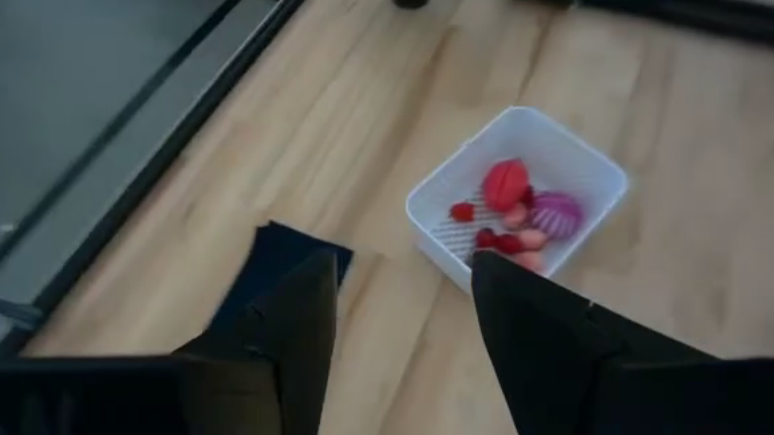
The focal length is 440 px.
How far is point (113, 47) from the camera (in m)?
2.13
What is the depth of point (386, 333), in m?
0.47
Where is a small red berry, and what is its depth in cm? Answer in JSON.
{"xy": [462, 209], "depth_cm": 51.9}
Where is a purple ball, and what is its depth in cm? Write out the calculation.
Position in the image: (557, 213)
Opposite edges: (555, 192), (555, 238)
Size in pixels = 238 - 192 = 46 px
True size ~ 5.2 cm
Distance = focal length * true size / size in pixels = 440 * 5.2 / 46 = 49.7 cm
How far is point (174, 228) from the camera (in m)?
0.55
